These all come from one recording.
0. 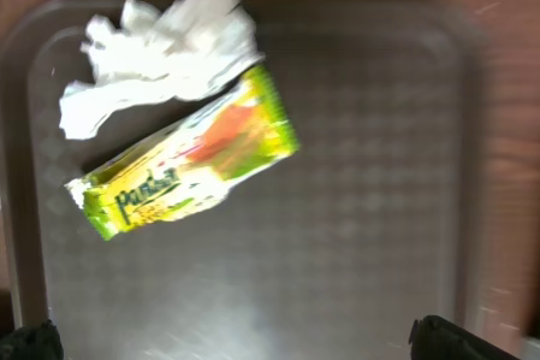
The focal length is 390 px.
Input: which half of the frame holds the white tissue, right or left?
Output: left
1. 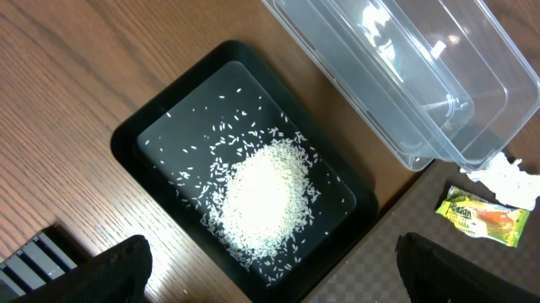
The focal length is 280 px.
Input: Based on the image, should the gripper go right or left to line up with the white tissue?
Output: right
